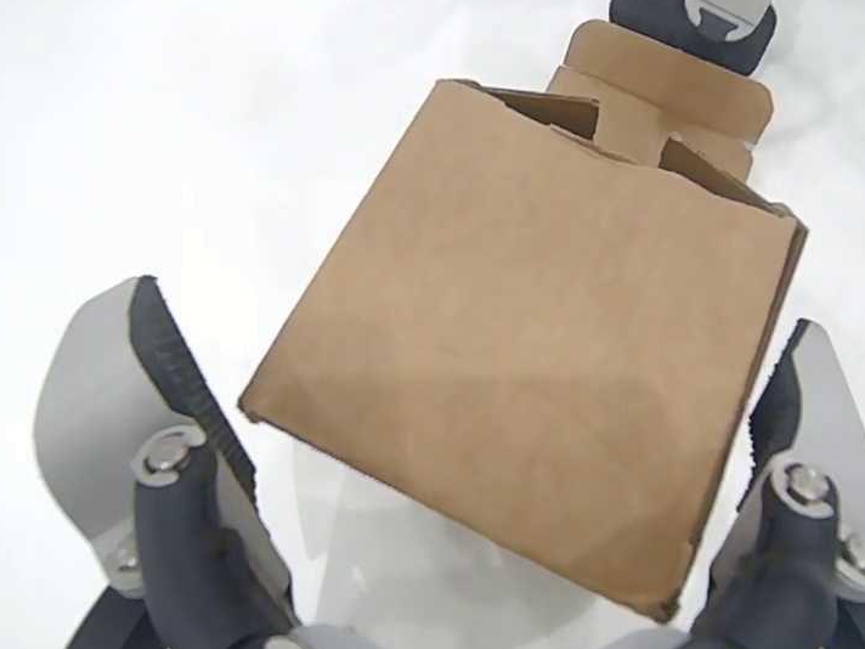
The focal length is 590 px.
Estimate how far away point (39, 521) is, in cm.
16.7
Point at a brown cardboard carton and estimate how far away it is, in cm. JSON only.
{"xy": [533, 325], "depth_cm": 10.6}
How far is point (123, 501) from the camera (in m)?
0.08
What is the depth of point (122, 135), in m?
0.22
